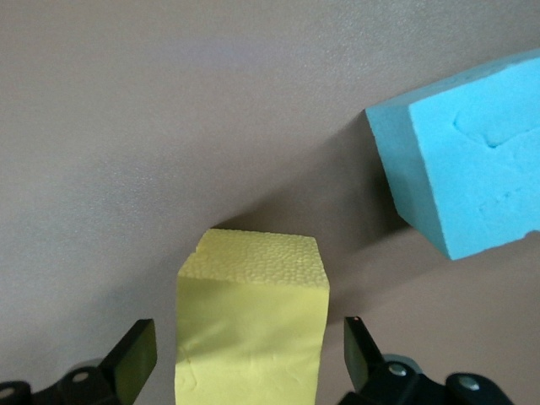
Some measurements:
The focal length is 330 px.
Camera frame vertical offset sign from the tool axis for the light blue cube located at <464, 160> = up
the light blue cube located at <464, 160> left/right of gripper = right
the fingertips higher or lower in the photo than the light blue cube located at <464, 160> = lower
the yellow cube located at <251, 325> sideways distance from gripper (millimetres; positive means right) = +3
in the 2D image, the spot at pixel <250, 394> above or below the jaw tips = below
